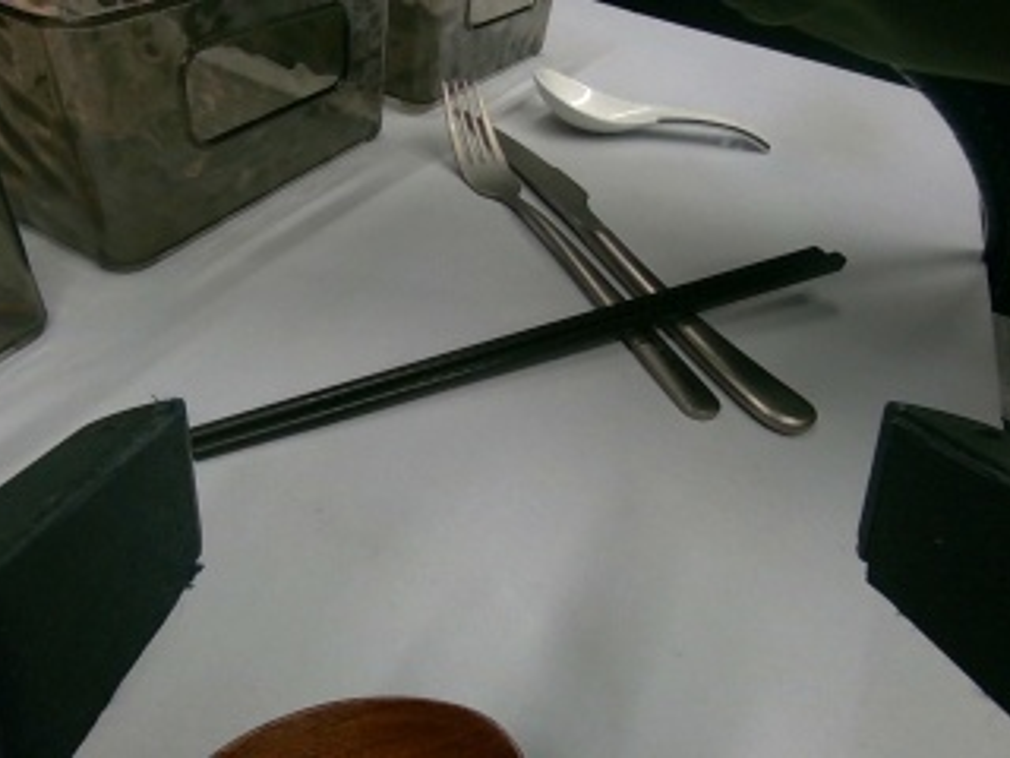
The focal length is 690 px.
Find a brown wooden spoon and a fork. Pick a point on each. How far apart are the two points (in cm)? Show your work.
Brown wooden spoon: pixel (389, 727), depth: about 11.9 cm
Fork: pixel (493, 181), depth: about 28.9 cm
Difference across the image: about 14.6 cm
Depth difference = 28.9 - 11.9 = 17.0 cm
Distance = sqrt(difference across the image^2 + depth difference^2) = sqrt(14.6^2 + 17.0^2) = 22.4 cm
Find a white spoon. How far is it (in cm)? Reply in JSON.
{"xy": [594, 112], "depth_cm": 33.7}
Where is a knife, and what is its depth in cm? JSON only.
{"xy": [771, 402], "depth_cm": 20.9}
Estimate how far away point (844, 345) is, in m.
0.244
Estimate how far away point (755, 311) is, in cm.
25.2
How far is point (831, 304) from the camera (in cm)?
26.2
